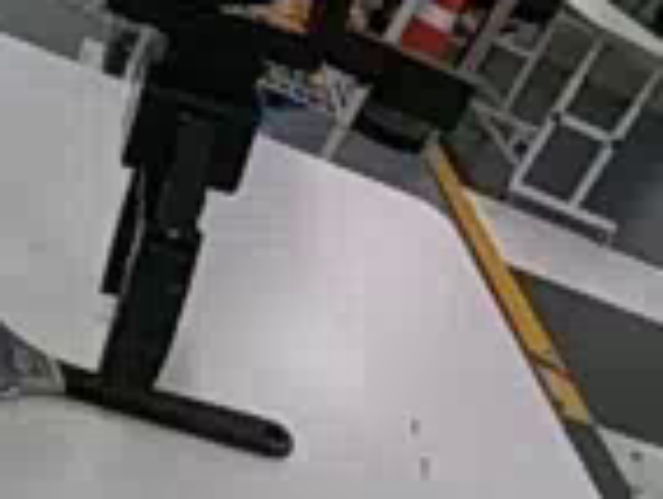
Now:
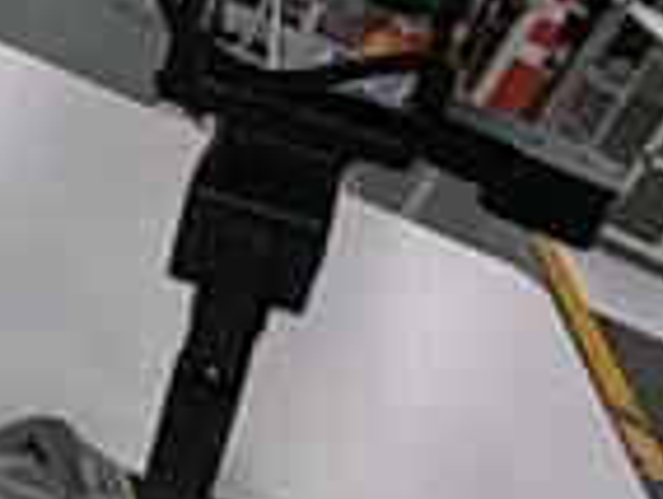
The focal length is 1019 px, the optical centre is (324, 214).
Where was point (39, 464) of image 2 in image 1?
out of view
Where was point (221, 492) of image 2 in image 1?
[146, 381]
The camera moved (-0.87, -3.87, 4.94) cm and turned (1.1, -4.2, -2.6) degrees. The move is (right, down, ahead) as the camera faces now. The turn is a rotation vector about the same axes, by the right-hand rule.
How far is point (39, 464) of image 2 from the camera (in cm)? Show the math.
Same point in image 1: out of view, so can't triangulate
Depth by eye ≈ 44.3 cm
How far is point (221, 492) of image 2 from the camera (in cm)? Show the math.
Same point in image 1: (146, 381)
Lens distortion: small
With the camera's turn undone = (146, 381) rotated by (-1.1, 4.2, 2.6) degrees = (214, 393)
Parallax in y = 393 − 492 = -99 px
Pixels from centre = 393 − 214 = 179 px
Depth = (focal length × move down − pixels from centre × move ahead) / parallax = (1019 × (-3.87) − 179 × 4.94) / (-99) = (-3943.53 − 884.26) / (-99) = -4827.79 / (-99) = 48.8 cm
